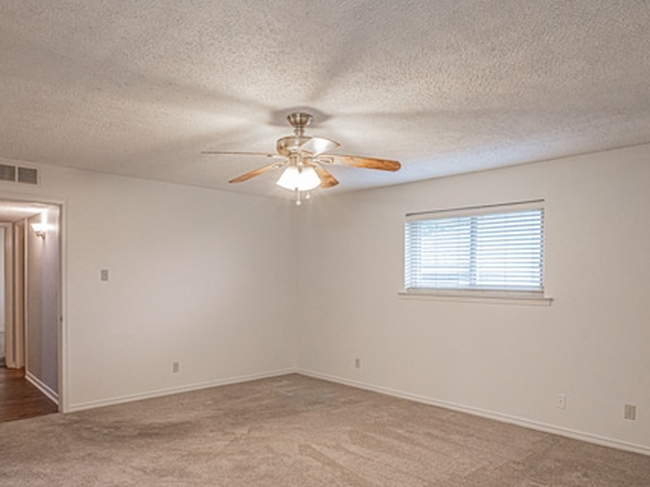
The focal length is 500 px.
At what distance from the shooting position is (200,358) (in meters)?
5.55

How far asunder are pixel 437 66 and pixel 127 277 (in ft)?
12.5

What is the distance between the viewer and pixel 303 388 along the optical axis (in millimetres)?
5531

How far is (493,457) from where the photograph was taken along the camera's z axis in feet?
11.6

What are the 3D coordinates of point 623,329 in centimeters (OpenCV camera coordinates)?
(226, 66, 384)

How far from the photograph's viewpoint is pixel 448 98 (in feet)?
9.57

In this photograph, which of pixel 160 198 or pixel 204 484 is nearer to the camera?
pixel 204 484

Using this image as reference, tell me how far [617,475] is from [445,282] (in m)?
2.25

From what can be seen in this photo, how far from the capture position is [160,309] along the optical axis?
207 inches

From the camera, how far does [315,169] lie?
10.9ft

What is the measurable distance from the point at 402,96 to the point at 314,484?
238 cm

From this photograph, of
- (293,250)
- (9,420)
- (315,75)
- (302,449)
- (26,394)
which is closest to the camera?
(315,75)

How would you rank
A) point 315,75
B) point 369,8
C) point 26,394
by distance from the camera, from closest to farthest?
point 369,8
point 315,75
point 26,394

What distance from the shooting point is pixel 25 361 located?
660 cm

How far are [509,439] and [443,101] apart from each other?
106 inches

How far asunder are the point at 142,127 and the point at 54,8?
59.2 inches

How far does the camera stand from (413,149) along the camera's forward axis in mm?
4023

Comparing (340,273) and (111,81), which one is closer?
(111,81)

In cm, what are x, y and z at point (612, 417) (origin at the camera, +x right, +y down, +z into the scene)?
(221, 134, 384)

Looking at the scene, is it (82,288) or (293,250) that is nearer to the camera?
(82,288)

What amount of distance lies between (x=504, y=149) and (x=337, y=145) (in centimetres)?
141

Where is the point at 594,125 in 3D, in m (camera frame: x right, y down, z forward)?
(1.77, -0.77, 3.40)

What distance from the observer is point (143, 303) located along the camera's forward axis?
16.8ft
